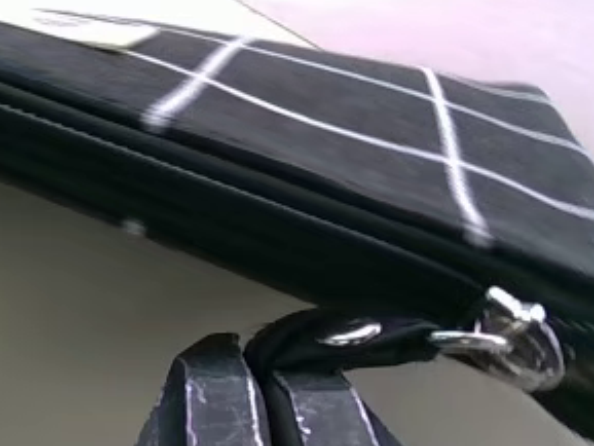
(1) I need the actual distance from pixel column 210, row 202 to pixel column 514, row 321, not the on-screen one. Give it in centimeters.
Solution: 3.7 cm
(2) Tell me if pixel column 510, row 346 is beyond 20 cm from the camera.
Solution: no
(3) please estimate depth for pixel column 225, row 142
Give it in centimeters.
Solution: 9.8 cm
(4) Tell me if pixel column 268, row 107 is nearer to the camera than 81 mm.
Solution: no
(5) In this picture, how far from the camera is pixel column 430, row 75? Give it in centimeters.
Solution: 16.7 cm
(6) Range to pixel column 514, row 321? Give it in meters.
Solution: 0.095 m
